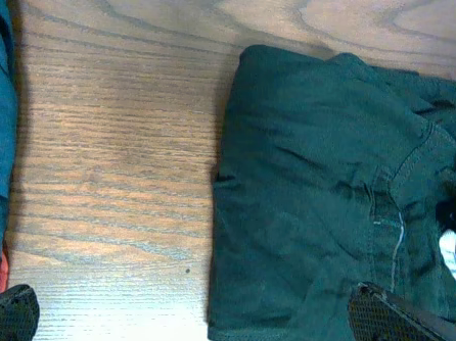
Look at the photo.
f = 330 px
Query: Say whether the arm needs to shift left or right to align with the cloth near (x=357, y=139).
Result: right
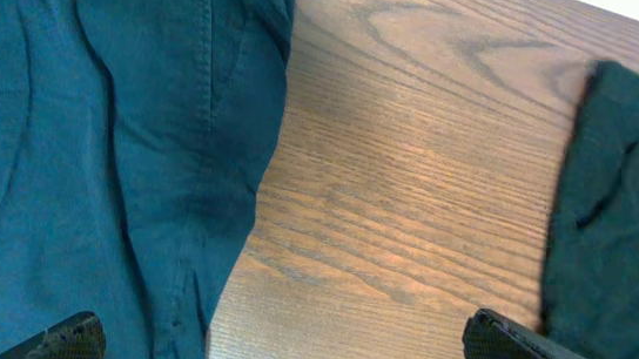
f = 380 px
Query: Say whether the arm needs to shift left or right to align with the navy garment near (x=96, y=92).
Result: left
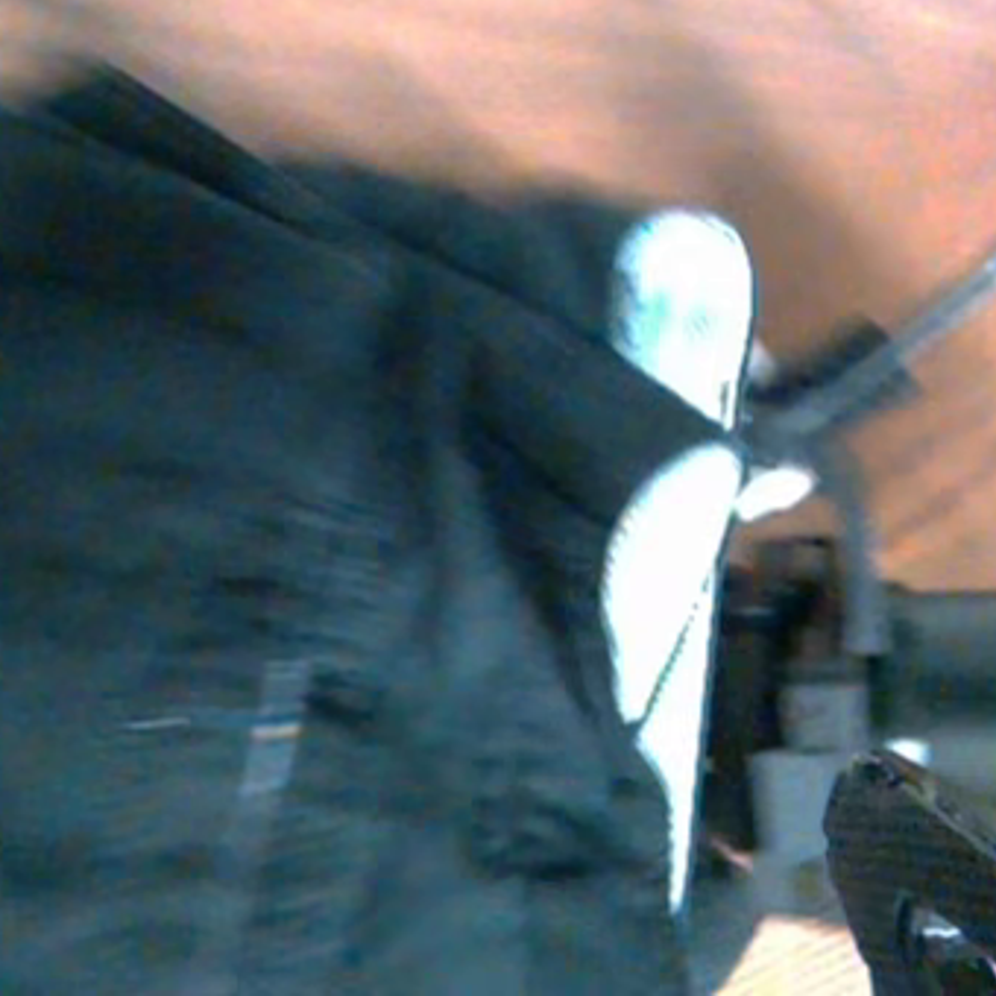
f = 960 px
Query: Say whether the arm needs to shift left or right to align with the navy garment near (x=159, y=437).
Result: left
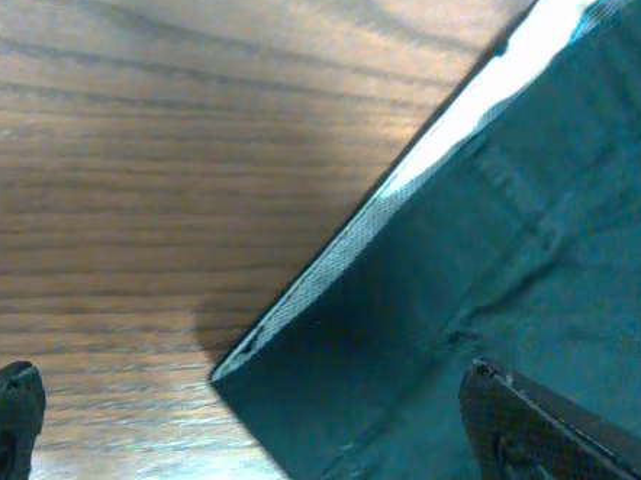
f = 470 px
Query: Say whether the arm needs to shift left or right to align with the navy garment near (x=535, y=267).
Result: right
